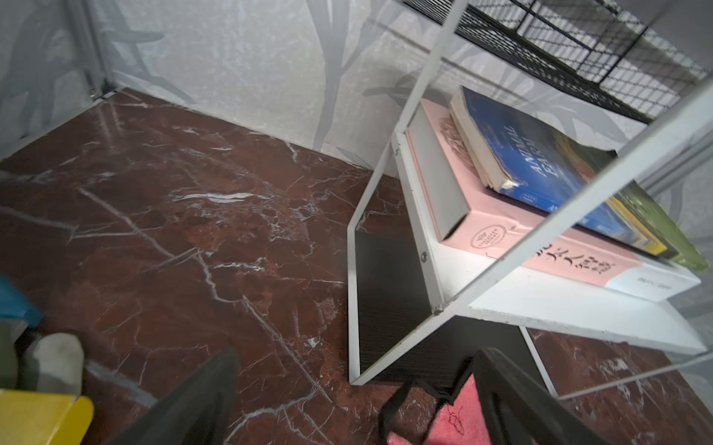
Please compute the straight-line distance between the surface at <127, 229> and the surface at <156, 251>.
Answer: Approx. 43 mm.
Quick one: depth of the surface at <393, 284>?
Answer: Approx. 359 mm.
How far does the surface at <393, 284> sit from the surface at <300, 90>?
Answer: Approx. 373 mm.
